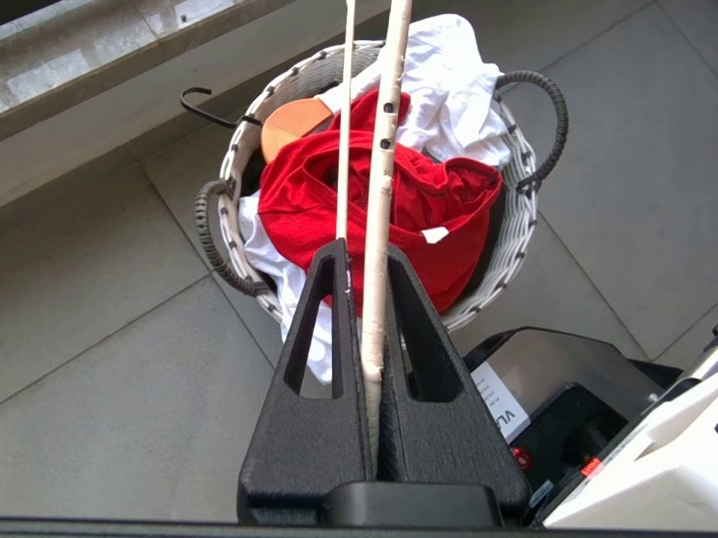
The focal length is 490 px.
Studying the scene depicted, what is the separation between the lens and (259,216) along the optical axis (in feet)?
1.75

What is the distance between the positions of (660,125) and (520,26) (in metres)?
0.39

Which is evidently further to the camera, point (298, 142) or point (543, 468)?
point (543, 468)

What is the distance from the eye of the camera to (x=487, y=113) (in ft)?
1.98

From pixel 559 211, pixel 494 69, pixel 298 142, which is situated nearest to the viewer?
pixel 298 142

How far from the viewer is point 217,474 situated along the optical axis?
790 millimetres

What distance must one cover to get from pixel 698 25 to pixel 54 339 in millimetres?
1564

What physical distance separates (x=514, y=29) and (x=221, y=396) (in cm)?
98.5

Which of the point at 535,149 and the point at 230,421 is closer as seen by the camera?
the point at 230,421

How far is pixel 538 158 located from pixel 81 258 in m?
0.91

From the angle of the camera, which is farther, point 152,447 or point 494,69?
point 152,447

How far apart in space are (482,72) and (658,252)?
717mm

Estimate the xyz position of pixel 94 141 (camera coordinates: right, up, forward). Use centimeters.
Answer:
(-41.3, 20.0, 73.3)

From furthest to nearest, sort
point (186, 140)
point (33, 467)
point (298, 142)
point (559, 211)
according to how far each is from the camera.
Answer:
point (559, 211) > point (186, 140) > point (33, 467) > point (298, 142)

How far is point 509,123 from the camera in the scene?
2.057 ft

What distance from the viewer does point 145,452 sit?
770 millimetres

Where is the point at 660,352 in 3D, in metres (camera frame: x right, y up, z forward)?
(0.609, -0.170, 1.047)

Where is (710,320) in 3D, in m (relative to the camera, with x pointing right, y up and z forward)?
(0.733, -0.108, 1.090)

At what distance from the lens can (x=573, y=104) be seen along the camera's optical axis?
1111 millimetres

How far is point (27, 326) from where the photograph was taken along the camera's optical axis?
0.76m

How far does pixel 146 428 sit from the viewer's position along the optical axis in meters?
0.78

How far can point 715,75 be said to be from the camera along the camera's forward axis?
123.3 centimetres

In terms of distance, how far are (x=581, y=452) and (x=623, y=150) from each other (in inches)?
28.76
